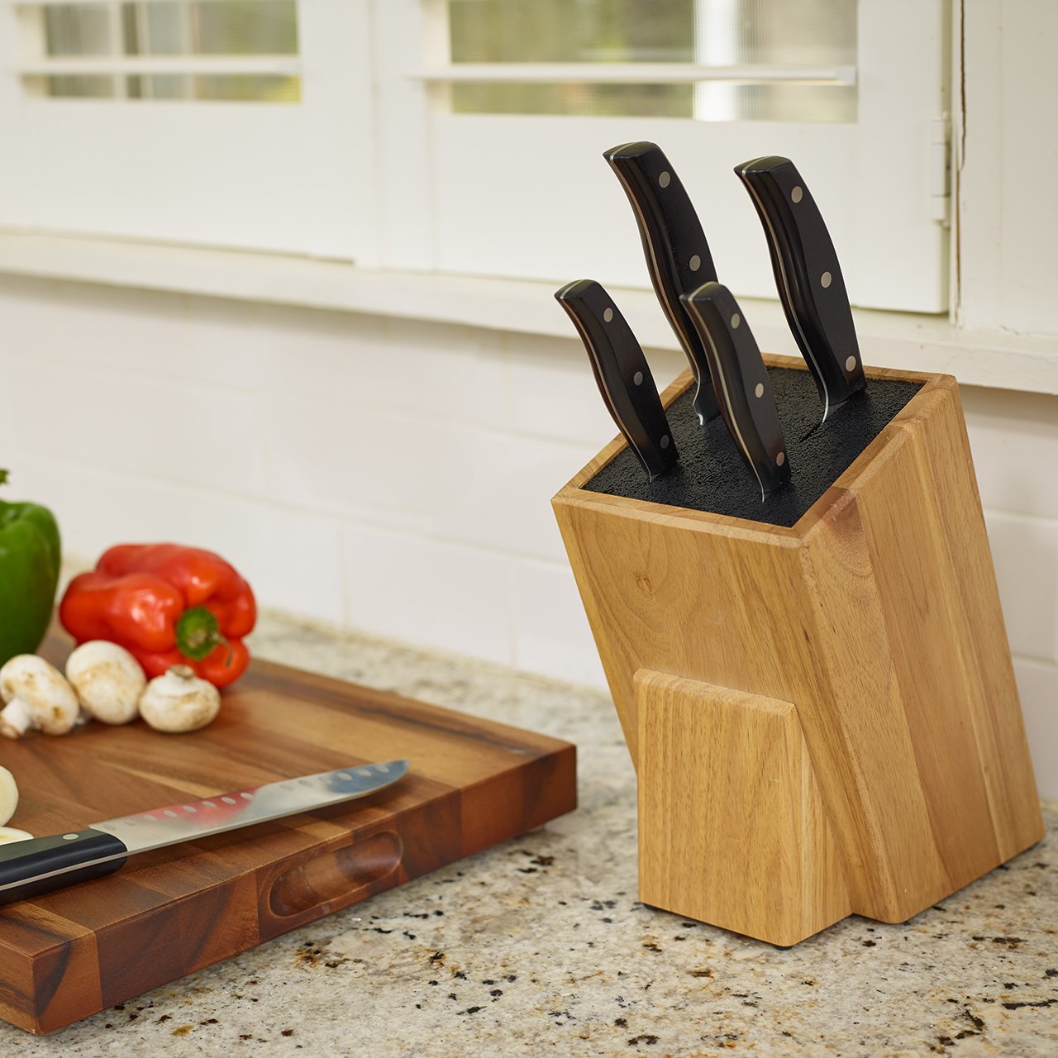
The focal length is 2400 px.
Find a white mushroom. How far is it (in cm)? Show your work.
Pixel: (107, 680)
Endpoints: (82, 643), (132, 718)
Span in pixels = sqrt((132 - 82)^2 + (718 - 643)^2) = 90 px
Real span: about 4.5 cm
Distance from the camera = focal length * real span / span in pixels = 2400 * 4.5 / 90 = 120.0 cm
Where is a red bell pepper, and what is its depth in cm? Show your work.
Pixel: (165, 609)
Endpoints: (70, 584), (250, 628)
Span in pixels = sqrt((250 - 70)^2 + (628 - 584)^2) = 185 px
Real span: about 9.8 cm
Distance from the camera = focal length * real span / span in pixels = 2400 * 9.8 / 185 = 127.1 cm
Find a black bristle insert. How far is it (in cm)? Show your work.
Pixel: (727, 465)
Endpoints: (590, 491), (917, 389)
Span in pixels = sqrt((917 - 590)^2 + (491 - 389)^2) = 343 px
Real span: about 14.0 cm
Distance from the camera = focal length * real span / span in pixels = 2400 * 14.0 / 343 = 98.0 cm
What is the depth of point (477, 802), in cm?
109.6
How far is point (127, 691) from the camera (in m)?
1.183
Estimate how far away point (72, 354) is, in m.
1.572
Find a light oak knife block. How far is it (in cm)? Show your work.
Pixel: (812, 687)
Endpoints: (774, 357), (837, 919)
Span in pixels = sqrt((837 - 774)^2 + (919 - 357)^2) = 566 px
Real span: about 23.2 cm
Distance from the camera = focal length * real span / span in pixels = 2400 * 23.2 / 566 = 98.4 cm
